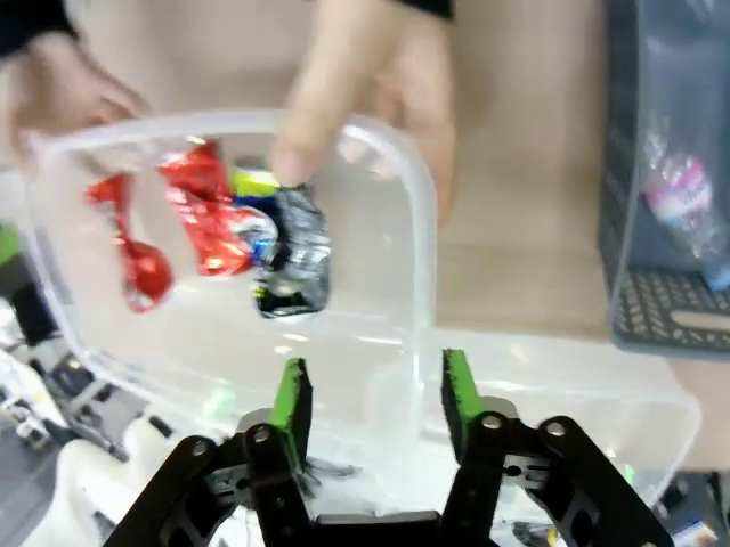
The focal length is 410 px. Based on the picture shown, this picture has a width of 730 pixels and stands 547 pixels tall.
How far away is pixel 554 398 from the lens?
42.7cm

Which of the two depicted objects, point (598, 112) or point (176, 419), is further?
point (176, 419)

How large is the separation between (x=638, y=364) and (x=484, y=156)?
0.28 metres

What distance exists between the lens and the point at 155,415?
0.72 m

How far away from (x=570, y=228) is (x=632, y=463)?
350 millimetres

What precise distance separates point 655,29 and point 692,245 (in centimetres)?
19.1

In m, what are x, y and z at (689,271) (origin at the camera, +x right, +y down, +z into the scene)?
(0.307, -0.010, 0.307)

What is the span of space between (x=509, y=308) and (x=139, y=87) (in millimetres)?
487

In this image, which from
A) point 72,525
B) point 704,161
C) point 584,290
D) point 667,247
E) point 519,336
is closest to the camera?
point 704,161

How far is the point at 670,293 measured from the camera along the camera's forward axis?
0.28 metres

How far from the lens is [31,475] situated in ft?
7.50

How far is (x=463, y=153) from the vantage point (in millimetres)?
338

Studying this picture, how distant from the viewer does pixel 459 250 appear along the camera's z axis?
38.4 centimetres

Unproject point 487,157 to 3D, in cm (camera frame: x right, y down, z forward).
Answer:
(10.4, -10.6, 33.3)

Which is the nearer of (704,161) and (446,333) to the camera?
(704,161)

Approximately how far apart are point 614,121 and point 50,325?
187.5 centimetres

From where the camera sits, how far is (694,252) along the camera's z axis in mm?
295

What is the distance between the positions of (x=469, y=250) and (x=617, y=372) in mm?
217

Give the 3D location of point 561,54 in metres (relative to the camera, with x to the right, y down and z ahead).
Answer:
(0.156, -0.182, 0.269)

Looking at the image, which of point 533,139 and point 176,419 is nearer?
point 533,139

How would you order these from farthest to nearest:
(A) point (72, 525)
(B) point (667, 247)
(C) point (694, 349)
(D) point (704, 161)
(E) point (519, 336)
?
1. (A) point (72, 525)
2. (E) point (519, 336)
3. (B) point (667, 247)
4. (D) point (704, 161)
5. (C) point (694, 349)

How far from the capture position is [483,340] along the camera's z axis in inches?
16.68

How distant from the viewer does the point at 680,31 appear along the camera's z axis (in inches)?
8.58
